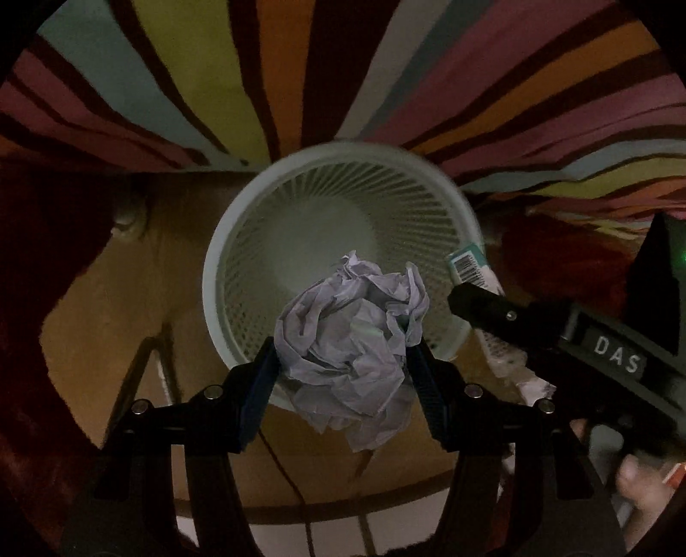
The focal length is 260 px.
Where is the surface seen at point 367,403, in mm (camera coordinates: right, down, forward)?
(10, 48, 95)

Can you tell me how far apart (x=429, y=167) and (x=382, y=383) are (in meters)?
0.165

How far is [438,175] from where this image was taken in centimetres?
19.0

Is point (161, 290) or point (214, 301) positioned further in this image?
point (161, 290)

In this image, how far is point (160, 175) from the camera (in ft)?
1.038

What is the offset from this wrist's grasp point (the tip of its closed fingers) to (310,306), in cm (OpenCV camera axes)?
(-1.3, -2.4, -2.7)

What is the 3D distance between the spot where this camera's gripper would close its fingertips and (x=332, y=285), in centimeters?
4.1

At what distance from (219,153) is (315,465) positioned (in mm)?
705

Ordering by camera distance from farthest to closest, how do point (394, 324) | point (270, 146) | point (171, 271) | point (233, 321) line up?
point (171, 271) > point (233, 321) > point (270, 146) > point (394, 324)

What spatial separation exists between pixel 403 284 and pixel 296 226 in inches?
11.58

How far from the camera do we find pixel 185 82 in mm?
65

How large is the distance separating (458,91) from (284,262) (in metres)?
0.346

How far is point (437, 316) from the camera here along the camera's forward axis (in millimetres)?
279

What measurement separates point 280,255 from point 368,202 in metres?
0.152

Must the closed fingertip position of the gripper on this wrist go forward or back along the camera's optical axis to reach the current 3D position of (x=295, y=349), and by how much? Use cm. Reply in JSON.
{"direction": "back", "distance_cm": 3.2}

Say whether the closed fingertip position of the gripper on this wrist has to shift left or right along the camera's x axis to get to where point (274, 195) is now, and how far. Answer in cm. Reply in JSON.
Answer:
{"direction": "left", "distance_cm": 5.0}

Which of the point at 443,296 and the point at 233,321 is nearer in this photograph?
the point at 233,321

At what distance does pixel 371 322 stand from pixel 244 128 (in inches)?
4.86

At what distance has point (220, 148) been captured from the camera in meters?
0.153

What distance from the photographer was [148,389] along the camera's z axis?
0.393m

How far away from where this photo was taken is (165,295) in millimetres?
371

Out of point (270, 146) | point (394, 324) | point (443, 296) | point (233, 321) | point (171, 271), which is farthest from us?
point (171, 271)

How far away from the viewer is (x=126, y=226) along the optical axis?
0.319 meters

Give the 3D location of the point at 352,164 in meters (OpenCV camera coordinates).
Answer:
(0.007, -0.086, 0.186)

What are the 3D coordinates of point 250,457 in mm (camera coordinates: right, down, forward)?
(-225, 433, 508)

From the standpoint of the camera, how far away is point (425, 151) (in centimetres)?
16.5

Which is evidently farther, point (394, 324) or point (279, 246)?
point (279, 246)
